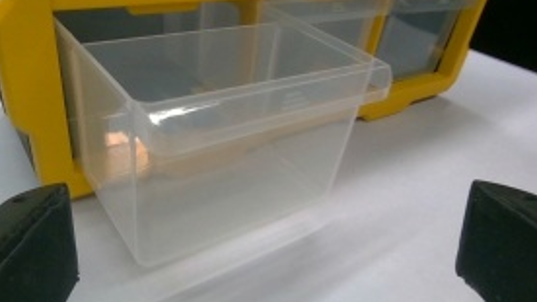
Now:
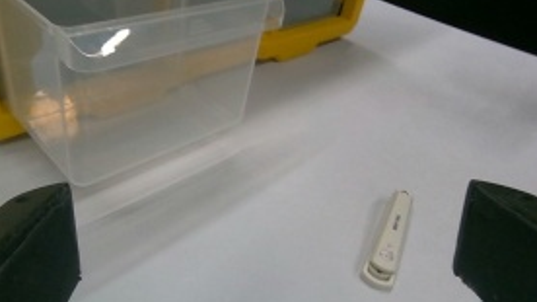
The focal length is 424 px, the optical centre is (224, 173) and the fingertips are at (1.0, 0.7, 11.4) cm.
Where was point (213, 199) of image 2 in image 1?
[291, 286]
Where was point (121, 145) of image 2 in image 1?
[193, 222]
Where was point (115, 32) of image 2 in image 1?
[198, 108]
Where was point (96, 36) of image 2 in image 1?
[177, 113]
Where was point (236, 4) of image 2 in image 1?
[335, 74]
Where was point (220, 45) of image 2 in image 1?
[313, 117]
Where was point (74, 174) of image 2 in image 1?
[140, 251]
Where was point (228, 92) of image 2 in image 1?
[316, 162]
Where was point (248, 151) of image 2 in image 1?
[333, 226]
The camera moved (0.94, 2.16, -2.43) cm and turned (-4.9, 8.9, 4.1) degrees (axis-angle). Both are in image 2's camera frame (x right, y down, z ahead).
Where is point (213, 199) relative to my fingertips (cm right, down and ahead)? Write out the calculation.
In image 1: (291, 286)
Lens distortion: small
Without the rotation = (291, 286) rotated by (4.9, -8.9, -4.1) degrees = (230, 244)
Parallax in y = 244 − 199 = 45 px
Pixels from centre = 244 − 173 = 71 px
Depth = (focal length × move down − pixels from centre × move ahead) ÷ parallax = (424 × 2.16 − 71 × (-2.43)) ÷ 45 = (915.84 − (-172.53)) ÷ 45 = 1088.37 ÷ 45 = 24.2 cm
Right of the camera = (x − centre x) × depth ÷ focal length = (213 − 224) × 24.2 ÷ 424 = -0.6 cm
Down from the camera = (y − centre y) × depth ÷ focal length = (199 − 173) × 24.2 ÷ 424 = 1.5 cm
Offset = (right, down, depth) − fingertips = (-0.6, 1.5, 24.2) − (1.0, 0.7, 11.4) = (-1.6, 0.8, 12.8) cm
Would the fingertips close on that exact spot? no
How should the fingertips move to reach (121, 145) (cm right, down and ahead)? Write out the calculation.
In image 1: (193, 222)
Lens distortion: small
Without the rotation = (193, 222) rotated by (4.9, -8.9, -4.1) degrees = (128, 191)
Parallax in y = 191 − 145 = 46 px
Pixels from centre = 191 − 173 = 18 px
Depth = (focal length × move down − pixels from centre × move ahead) ÷ parallax = (424 × 2.16 − 18 × (-2.43)) ÷ 46 = (915.84 − (-43.74)) ÷ 46 = 959.58 ÷ 46 = 20.9 cm
Right of the camera = (x − centre x) × depth ÷ focal length = (121 − 224) × 20.9 ÷ 424 = -5.1 cm
Down from the camera = (y − centre y) × depth ÷ focal length = (145 − 173) × 20.9 ÷ 424 = -1.4 cm
Offset = (right, down, depth) − fingertips = (-5.1, -1.4, 20.9) − (1.0, 0.7, 11.4) = (-6.1, -2.1, 9.5) cm
Would the fingertips close on that exact spot? no
